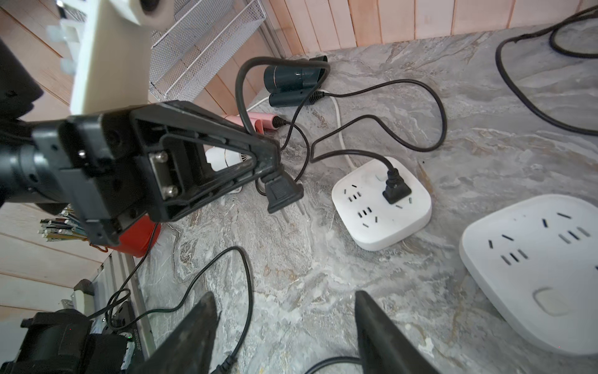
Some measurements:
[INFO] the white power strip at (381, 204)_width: 10.1 cm
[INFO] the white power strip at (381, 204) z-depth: 25.0 cm
